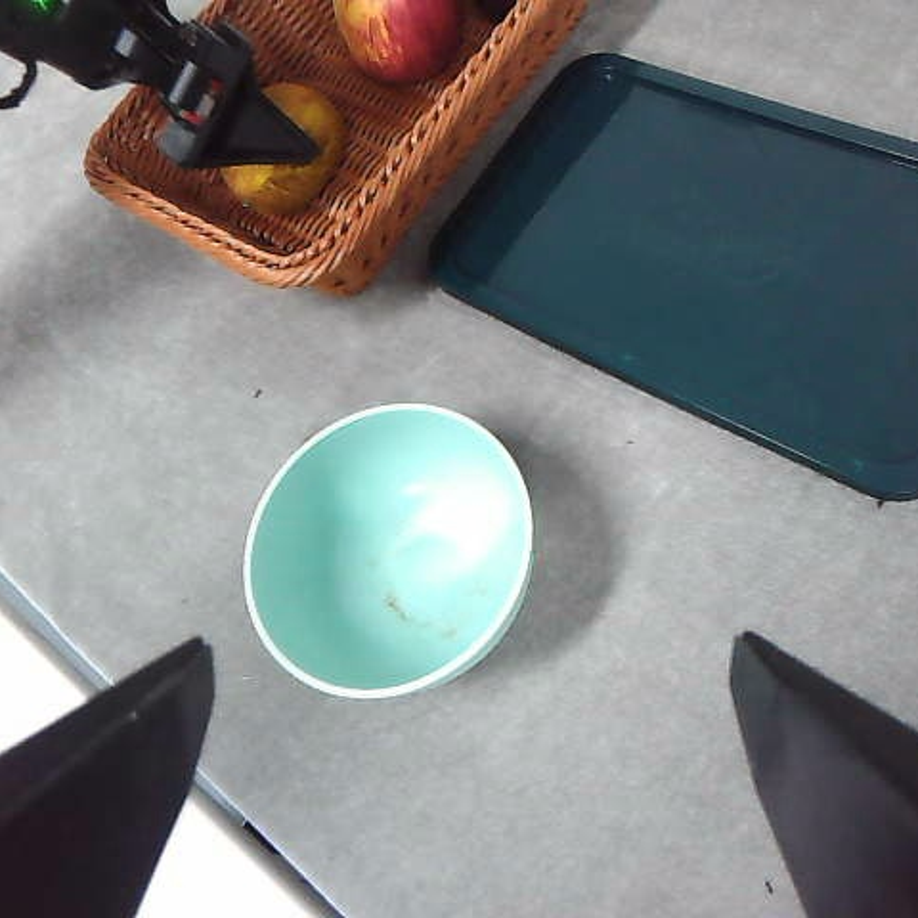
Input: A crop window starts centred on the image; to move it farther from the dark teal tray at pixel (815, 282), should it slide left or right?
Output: left
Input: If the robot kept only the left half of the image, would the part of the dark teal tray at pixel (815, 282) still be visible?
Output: no
